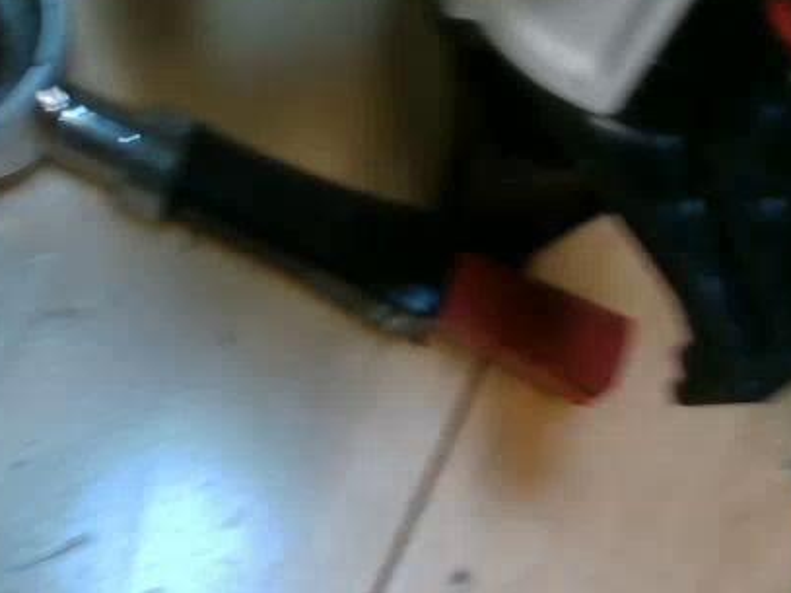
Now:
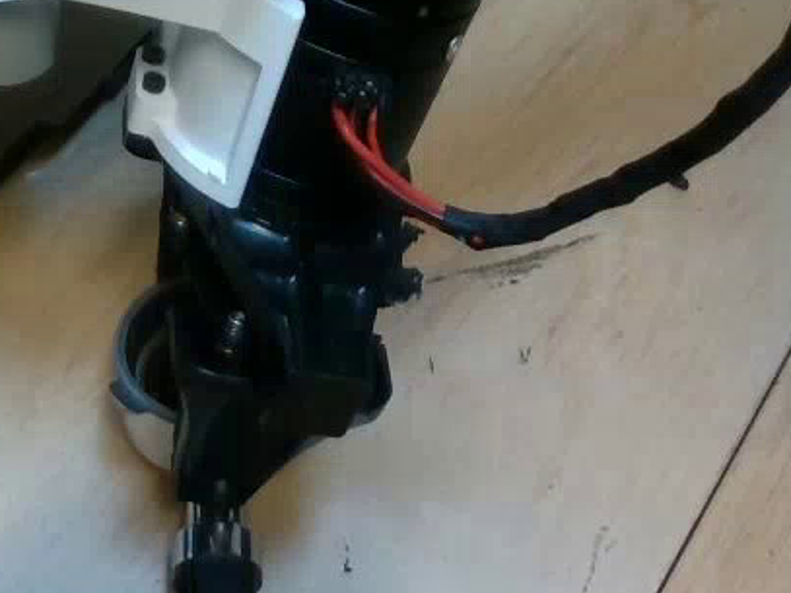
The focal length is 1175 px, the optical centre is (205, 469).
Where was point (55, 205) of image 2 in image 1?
out of view
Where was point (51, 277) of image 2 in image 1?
out of view
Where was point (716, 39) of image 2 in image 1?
out of view
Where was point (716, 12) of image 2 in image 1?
out of view
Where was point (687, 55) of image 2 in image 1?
out of view
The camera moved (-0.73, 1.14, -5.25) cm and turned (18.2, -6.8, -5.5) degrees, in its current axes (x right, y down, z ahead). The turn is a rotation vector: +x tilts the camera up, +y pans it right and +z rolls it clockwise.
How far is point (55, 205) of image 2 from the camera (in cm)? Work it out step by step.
Same point in image 1: out of view, so can't triangulate
Depth by eye ≈ 41.0 cm
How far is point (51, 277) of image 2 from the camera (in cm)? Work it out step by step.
Same point in image 1: out of view, so can't triangulate
Depth by eye ≈ 39.7 cm
